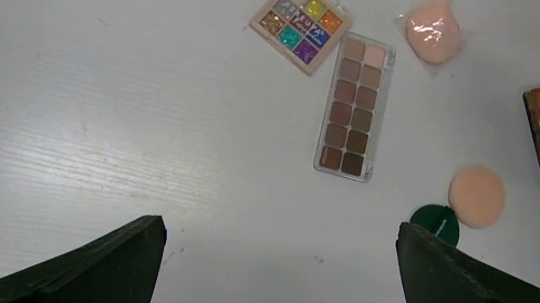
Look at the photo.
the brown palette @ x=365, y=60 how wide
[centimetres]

5.4

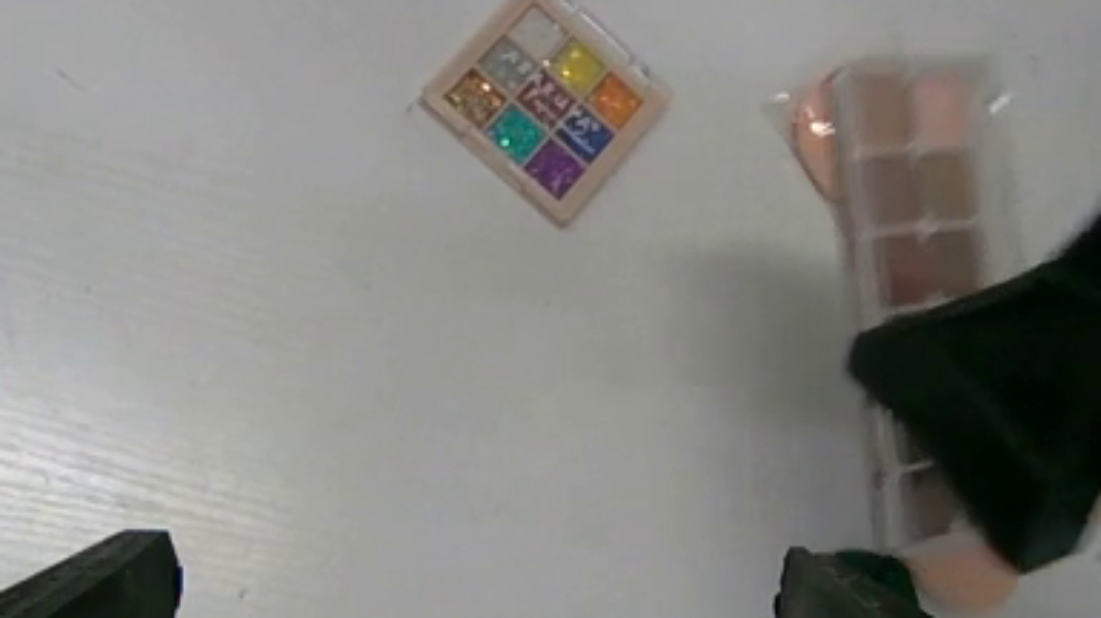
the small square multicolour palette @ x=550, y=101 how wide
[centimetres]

7.1

